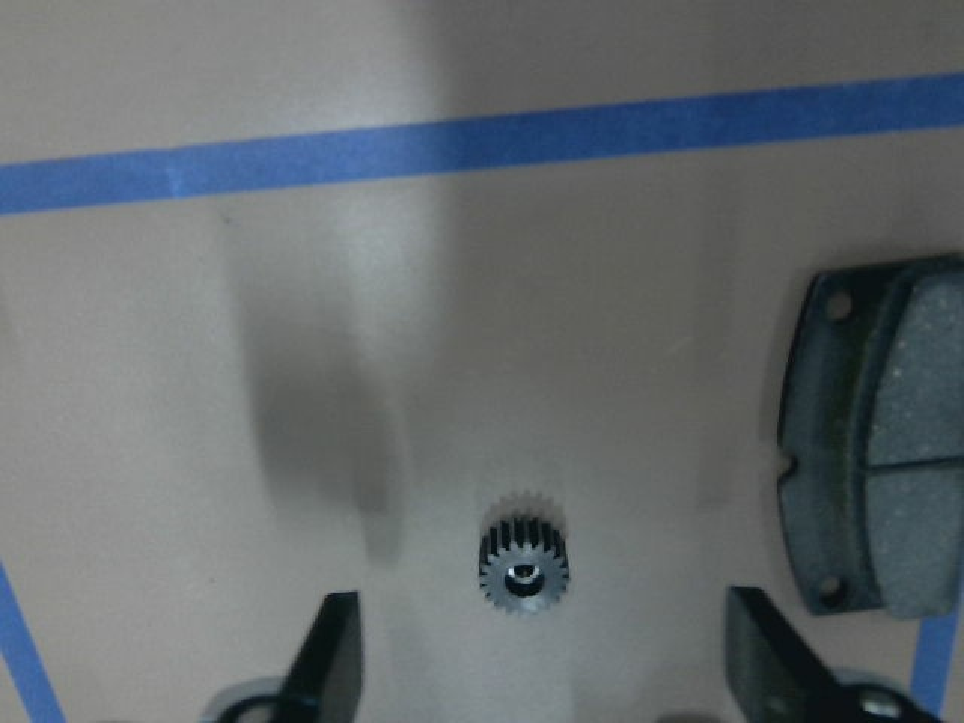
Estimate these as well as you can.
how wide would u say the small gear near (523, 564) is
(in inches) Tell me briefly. Edge to edge, the small gear near (523, 564) spans 0.8in.
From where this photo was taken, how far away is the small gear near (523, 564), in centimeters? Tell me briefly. The small gear near (523, 564) is at a depth of 16.4cm.
